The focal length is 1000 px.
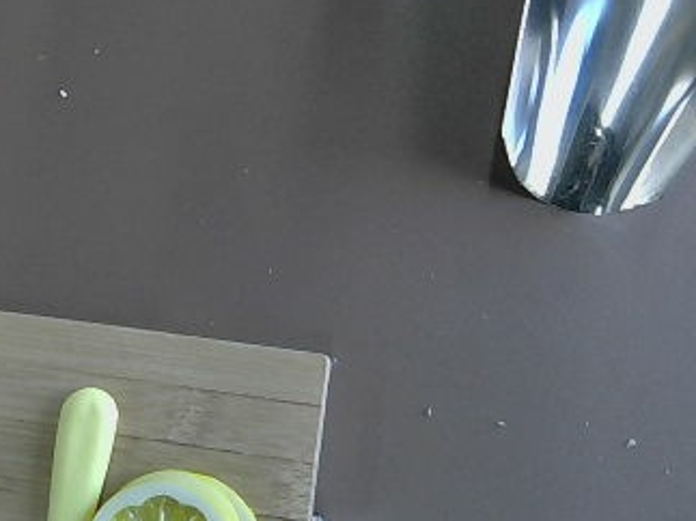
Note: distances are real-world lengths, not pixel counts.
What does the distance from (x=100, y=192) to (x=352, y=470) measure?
15.7 centimetres

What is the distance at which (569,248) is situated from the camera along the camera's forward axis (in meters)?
0.420

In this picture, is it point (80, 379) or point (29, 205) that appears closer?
point (80, 379)

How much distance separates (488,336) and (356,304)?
0.055 metres

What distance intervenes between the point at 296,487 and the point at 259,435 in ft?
0.080

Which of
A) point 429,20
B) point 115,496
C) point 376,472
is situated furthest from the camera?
point 429,20

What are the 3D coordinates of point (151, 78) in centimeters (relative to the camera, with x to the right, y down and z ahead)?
(-8.5, -7.9, 42.8)

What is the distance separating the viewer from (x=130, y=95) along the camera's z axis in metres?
0.427

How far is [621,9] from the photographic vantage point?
16.17 inches

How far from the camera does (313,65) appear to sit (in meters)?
0.430

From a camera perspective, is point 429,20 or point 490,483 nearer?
point 490,483

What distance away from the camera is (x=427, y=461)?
0.406m

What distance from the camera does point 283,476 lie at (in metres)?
0.388

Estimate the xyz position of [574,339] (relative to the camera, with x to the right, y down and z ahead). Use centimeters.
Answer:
(9.2, 3.2, 41.5)

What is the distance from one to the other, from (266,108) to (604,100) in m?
0.139

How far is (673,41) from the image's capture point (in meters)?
0.408

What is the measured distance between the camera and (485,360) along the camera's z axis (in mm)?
413

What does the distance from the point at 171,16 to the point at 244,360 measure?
15.6cm

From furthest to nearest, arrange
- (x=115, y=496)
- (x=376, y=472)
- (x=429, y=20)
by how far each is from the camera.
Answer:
(x=429, y=20) → (x=376, y=472) → (x=115, y=496)

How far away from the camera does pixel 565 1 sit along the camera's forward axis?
405 mm

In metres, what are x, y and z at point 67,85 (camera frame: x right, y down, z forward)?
(-0.122, -0.077, 0.427)

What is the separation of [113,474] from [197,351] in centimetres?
5.8
